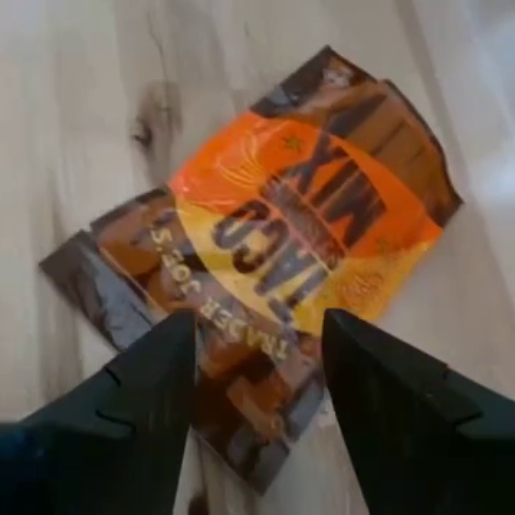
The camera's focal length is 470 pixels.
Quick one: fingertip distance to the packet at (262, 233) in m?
~0.032m
